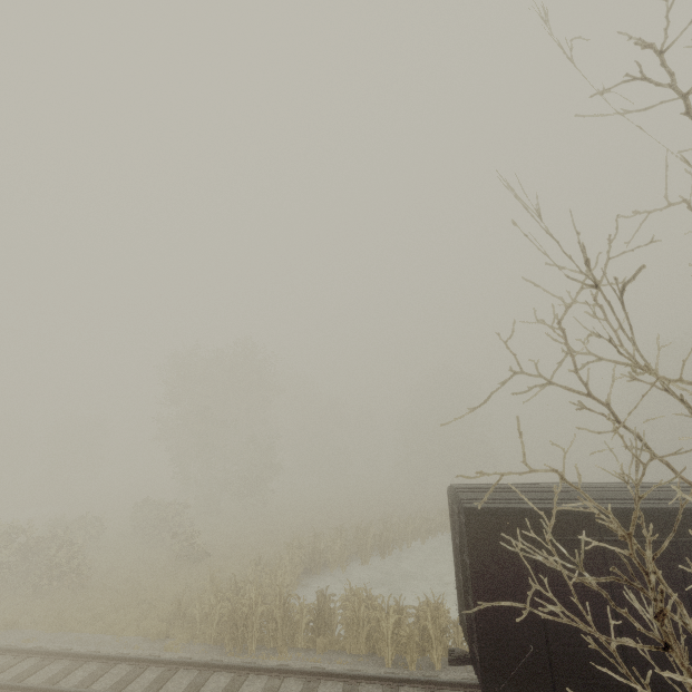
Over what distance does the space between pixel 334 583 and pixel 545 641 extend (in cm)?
1381

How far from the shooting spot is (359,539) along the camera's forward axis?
2115 cm

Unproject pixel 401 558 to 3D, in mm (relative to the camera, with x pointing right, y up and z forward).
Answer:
(3429, -13289, 21992)

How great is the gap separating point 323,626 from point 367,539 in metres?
9.56

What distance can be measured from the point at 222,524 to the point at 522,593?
90.9 ft

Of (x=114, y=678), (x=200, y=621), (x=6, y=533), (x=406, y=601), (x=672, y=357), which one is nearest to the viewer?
(x=114, y=678)

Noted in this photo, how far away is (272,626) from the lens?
1172 cm

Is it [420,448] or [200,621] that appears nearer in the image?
[200,621]

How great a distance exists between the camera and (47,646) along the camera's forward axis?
11491 millimetres

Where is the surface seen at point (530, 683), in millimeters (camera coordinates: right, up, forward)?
(3566, -6556, 6866)

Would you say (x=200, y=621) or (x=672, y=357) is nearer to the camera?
(x=200, y=621)

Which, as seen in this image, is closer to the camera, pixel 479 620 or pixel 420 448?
pixel 479 620

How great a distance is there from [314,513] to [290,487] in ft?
77.5

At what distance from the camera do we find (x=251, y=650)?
11199mm

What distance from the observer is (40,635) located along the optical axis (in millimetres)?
12489

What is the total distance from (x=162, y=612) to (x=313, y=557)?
26.5 ft

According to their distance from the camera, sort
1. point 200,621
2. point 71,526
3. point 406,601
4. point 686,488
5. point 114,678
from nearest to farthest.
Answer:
point 686,488
point 114,678
point 200,621
point 406,601
point 71,526
